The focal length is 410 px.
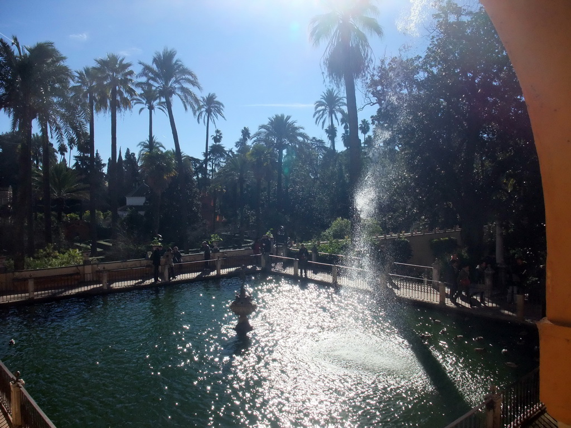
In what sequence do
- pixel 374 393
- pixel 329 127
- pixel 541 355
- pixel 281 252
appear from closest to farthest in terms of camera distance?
pixel 541 355 < pixel 374 393 < pixel 281 252 < pixel 329 127

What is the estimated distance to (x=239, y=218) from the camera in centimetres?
5097

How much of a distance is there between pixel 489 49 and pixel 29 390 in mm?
17959

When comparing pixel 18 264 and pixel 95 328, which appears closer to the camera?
pixel 95 328

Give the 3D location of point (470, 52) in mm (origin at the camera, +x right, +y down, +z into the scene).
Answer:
(7140, -6235, 15938)

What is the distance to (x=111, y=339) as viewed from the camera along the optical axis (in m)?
12.0

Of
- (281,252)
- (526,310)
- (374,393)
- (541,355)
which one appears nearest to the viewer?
(541,355)

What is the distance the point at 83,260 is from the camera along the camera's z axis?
20.5m

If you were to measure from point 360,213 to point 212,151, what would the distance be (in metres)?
50.6

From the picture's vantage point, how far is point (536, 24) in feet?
6.09

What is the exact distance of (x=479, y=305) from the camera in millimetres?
13875

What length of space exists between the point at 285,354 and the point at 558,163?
9.68m

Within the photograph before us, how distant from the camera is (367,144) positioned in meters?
54.8

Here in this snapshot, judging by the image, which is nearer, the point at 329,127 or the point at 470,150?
the point at 470,150

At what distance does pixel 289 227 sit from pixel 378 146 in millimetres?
16944

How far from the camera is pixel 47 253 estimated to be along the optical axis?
22938 millimetres

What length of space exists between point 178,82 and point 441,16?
22438mm

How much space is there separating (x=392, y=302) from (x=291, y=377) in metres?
7.54

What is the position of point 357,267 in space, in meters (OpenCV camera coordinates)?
(3.61, 2.66, 20.64)

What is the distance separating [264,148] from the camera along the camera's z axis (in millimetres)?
37688

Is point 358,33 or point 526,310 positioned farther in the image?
point 358,33

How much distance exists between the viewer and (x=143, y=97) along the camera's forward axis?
45281mm

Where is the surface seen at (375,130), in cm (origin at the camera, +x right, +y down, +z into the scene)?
(556, -518, 2545)
